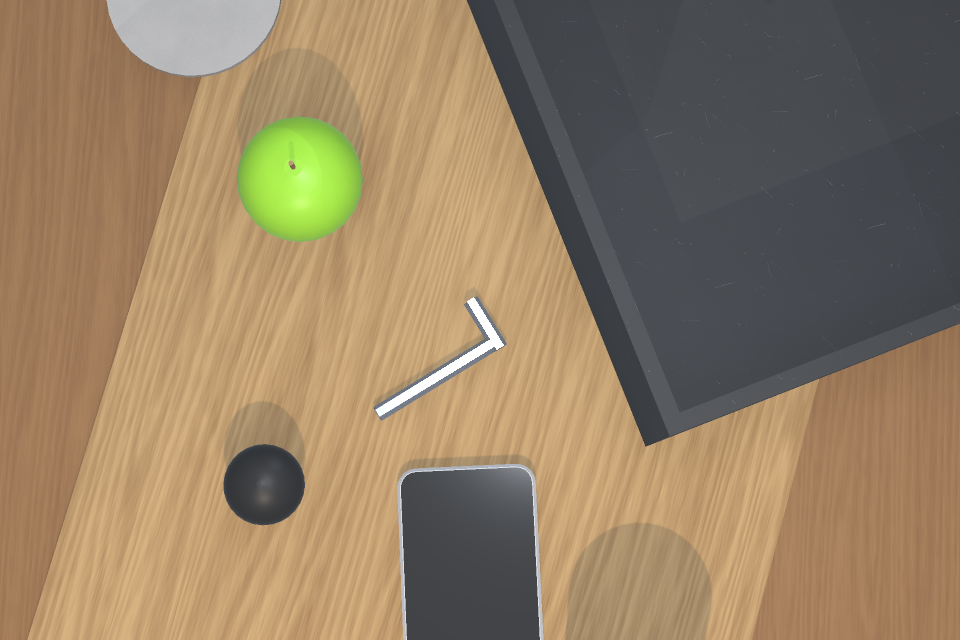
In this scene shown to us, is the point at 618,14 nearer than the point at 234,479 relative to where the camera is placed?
No

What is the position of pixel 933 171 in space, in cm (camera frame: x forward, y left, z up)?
(89.8, -25.0, 8.2)

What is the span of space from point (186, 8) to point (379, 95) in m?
0.12

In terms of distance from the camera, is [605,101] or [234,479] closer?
[234,479]

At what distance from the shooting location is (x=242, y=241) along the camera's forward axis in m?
0.90

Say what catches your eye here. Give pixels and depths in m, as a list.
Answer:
- hex key (450, 366): 0.883 m

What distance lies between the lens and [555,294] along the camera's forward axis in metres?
0.90

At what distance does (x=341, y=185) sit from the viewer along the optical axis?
0.85m

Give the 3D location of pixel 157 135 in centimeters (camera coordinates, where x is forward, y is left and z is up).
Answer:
(90.9, 18.0, 10.3)

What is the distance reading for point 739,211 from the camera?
0.90 m

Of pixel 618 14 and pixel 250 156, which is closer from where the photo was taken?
pixel 250 156

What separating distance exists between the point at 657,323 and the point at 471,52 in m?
0.18

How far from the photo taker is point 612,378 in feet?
2.92

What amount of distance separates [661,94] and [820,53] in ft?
0.30

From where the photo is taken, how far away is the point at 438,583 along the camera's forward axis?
0.87m

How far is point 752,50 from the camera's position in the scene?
90.7 cm

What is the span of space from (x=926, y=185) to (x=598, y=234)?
227mm

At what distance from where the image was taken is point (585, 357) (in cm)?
89.0
